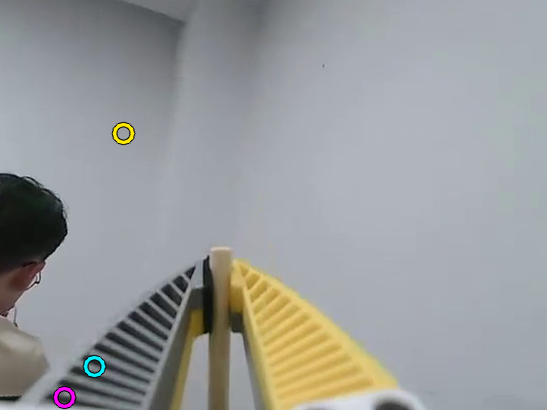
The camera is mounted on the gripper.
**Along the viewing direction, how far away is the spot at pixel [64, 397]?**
7.7 cm

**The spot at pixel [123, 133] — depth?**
166.5 cm

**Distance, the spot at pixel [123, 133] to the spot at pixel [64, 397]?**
169.4 cm

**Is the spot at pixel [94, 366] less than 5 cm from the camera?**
No

